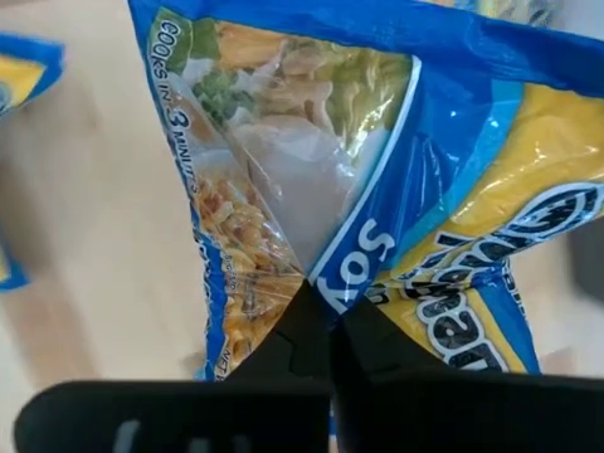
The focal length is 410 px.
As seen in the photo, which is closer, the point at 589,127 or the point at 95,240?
the point at 589,127

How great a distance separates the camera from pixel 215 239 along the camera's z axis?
103 millimetres

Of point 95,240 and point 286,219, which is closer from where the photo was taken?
point 286,219

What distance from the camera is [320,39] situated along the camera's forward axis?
0.09m

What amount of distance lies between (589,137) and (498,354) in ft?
0.18

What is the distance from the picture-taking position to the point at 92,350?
252mm

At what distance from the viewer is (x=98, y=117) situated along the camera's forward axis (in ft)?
0.74

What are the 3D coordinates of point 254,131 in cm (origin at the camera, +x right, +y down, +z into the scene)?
(-1.1, -2.2, 9.3)

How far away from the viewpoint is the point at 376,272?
89mm

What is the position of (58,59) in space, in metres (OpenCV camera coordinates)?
(-0.119, -0.081, 0.190)

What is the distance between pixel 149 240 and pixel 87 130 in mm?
74

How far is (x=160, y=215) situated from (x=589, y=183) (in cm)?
21.6

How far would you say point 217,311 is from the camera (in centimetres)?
11.1

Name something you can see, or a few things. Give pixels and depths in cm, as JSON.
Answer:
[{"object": "blue soy-sauce noodle packet", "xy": [374, 189], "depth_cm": 8.8}]

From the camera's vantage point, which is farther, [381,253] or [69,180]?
[69,180]

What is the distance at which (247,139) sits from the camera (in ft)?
0.31

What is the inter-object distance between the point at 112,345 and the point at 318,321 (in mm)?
224

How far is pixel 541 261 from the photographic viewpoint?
34.0 centimetres
